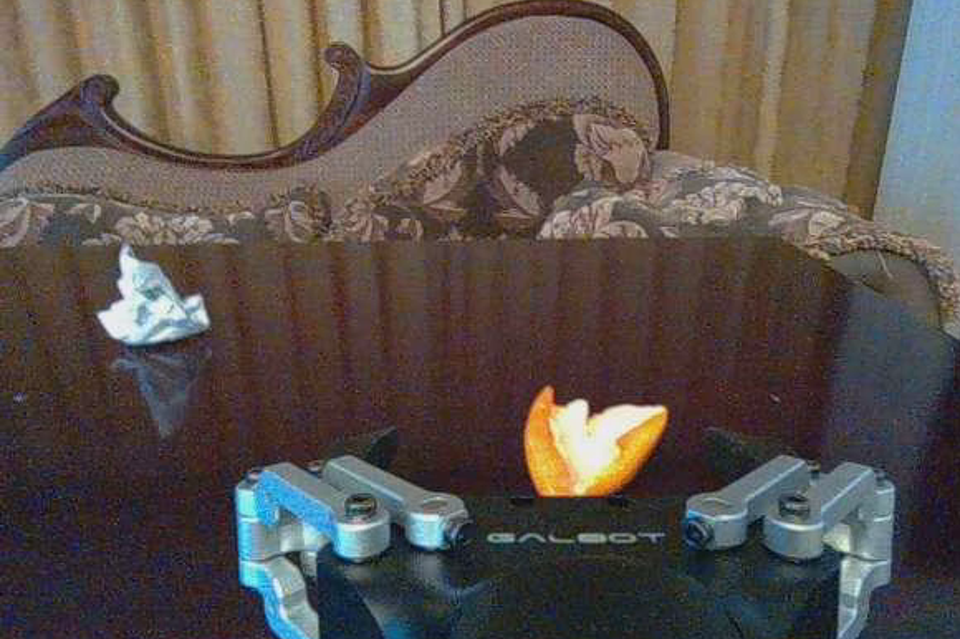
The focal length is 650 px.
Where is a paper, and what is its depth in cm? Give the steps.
Pixel: (153, 315)
Endpoints: (126, 343), (168, 281)
Size in the image = √((168 − 126)² + (343 − 281)²) = 75 px
Physical size ≈ 3.4 cm
Distance from the camera = focal length × physical size ÷ size in the image = 650 × 3.4 ÷ 75 = 29.5 cm
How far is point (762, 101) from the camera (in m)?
2.18
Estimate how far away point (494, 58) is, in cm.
154.3
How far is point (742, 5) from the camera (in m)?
2.13
